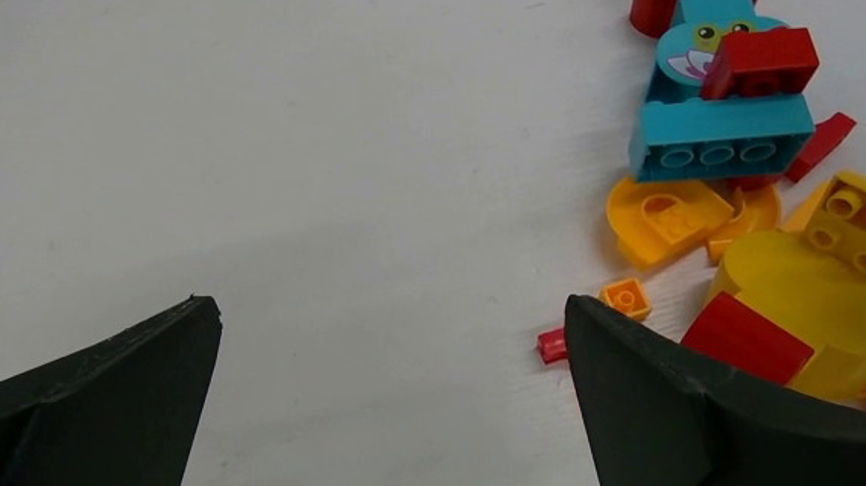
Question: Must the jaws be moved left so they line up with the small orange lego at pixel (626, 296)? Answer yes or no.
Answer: No.

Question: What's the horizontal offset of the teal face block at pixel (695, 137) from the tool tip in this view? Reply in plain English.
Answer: The TCP must translate sideways to align with the teal face block at pixel (695, 137), by 119 mm right.

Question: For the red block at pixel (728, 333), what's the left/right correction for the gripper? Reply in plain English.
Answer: The left-right offset of the red block at pixel (728, 333) with respect to the end effector is 111 mm right.

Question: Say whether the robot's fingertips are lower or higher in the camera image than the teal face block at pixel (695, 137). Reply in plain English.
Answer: The robot's fingertips are lower in the camera image.

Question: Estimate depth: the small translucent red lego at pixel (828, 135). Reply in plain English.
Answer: From the viewpoint of this photo, the small translucent red lego at pixel (828, 135) is 260 mm away.

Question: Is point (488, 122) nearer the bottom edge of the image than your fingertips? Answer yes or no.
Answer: No.

